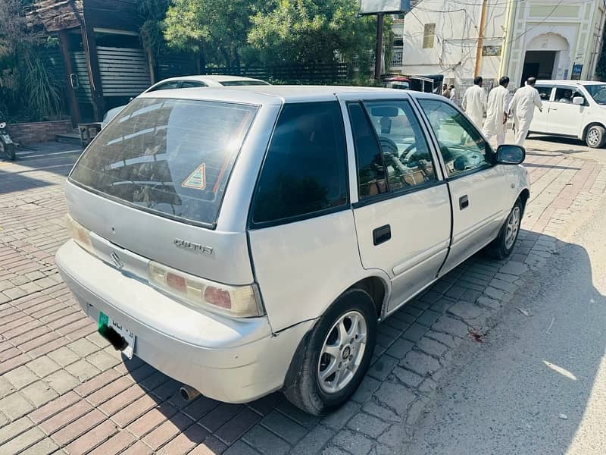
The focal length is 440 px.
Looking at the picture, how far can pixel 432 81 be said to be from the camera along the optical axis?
2364cm

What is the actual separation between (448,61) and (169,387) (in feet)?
95.3

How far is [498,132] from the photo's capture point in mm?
10203

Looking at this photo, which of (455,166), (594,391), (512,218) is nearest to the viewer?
(594,391)

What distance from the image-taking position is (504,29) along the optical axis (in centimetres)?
2488

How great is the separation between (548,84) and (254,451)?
15206 millimetres

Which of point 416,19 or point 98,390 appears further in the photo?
point 416,19

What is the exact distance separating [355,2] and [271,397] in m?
14.3

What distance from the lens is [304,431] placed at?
2.53m

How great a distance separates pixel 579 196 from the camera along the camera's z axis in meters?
7.61

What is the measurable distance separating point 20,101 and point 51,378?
515 inches

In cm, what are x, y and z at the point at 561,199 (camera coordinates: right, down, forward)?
(436, -48, 743)

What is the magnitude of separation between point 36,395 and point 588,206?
7635mm

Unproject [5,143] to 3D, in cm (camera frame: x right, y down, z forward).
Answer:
(-670, -189, 992)

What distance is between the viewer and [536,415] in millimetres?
2672

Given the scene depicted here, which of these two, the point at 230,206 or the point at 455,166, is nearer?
the point at 230,206

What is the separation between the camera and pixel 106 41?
1453 centimetres

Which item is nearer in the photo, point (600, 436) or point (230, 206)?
point (230, 206)

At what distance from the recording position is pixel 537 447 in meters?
2.44

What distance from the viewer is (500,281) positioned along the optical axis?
4.42 m

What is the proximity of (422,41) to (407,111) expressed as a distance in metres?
28.4

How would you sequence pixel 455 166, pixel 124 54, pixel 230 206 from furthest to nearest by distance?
pixel 124 54, pixel 455 166, pixel 230 206

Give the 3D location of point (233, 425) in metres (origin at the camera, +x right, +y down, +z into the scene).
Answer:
(-0.40, 1.15, 2.55)
